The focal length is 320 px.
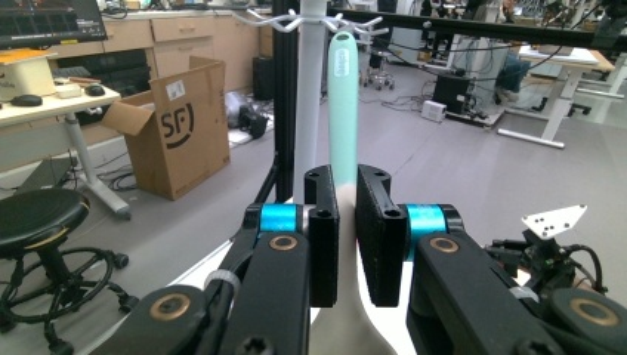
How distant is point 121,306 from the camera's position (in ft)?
3.855

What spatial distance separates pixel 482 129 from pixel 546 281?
309.6cm

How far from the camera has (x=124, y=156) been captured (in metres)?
2.226

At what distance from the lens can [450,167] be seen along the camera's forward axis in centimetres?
240.0

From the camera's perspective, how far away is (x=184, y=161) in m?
1.800

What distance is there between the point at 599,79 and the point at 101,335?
6391 millimetres

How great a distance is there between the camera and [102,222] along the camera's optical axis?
1.613 meters

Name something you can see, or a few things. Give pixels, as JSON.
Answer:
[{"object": "handle", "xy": [342, 111]}, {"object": "hooks", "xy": [296, 18]}]

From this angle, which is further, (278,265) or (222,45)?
(222,45)

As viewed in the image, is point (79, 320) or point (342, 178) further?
point (79, 320)

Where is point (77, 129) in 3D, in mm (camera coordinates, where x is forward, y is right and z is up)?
(1610, -1194, 244)

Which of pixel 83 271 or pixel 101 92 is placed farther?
pixel 101 92

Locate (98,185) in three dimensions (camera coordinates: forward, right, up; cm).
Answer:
(175.8, -118.8, -4.4)

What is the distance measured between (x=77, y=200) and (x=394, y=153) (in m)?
2.096

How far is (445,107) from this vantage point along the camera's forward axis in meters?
3.206

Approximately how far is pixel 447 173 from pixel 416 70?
3366mm

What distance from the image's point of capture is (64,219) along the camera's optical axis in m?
0.948

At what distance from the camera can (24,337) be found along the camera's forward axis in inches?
42.81
